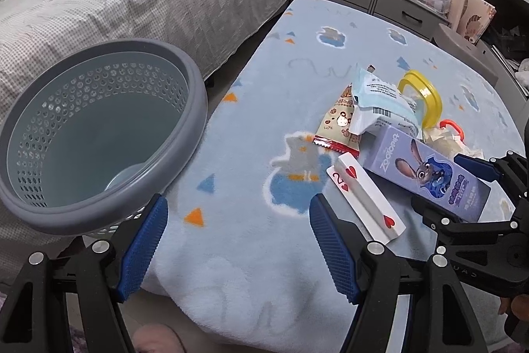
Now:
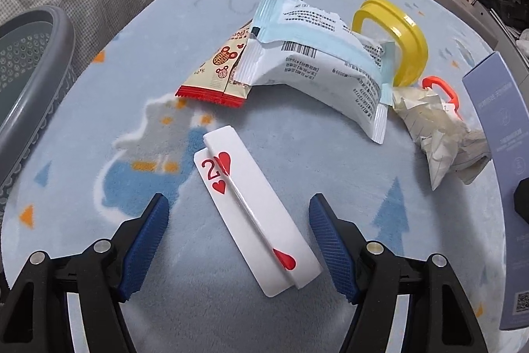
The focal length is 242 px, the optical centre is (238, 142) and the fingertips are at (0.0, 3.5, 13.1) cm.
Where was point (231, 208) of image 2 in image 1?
[354, 199]
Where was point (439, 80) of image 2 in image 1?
[450, 121]
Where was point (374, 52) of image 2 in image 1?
[412, 107]
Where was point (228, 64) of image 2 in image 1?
[343, 121]
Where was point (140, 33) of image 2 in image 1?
[258, 84]
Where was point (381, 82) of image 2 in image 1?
[417, 127]
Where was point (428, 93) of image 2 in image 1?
[443, 131]
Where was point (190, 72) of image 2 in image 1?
[317, 125]
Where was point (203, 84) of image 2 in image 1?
[334, 137]
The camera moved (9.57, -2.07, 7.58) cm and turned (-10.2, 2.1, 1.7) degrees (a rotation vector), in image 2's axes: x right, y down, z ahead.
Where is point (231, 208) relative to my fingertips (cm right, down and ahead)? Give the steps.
In image 1: (354, 199)
Lens distortion: too large to triangulate
Depth by eye ≈ 11.9 cm
Right of the camera = (x - centre x) × depth / focal length = (231 - 238) × 11.9 / 242 = -0.3 cm
Down from the camera = (y - centre y) × depth / focal length = (208 - 142) × 11.9 / 242 = 3.2 cm
Offset = (right, down, depth) - fingertips = (-0.3, 3.2, 11.9) - (0.0, 3.5, 13.1) = (-0.3, -0.3, -1.2) cm
Would closing now pinch that exact spot? yes
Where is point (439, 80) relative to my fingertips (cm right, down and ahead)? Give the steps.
In image 1: (450, 121)
Lens distortion: too large to triangulate
Depth by eye ≈ 15.3 cm
Right of the camera ≈ 17.9 cm
Down from the camera ≈ -5.5 cm
Offset = (right, down, depth) - fingertips = (17.9, -5.5, 15.3) - (0.0, 3.5, 13.1) = (17.9, -9.0, 2.2) cm
Would closing now pinch that exact spot? no
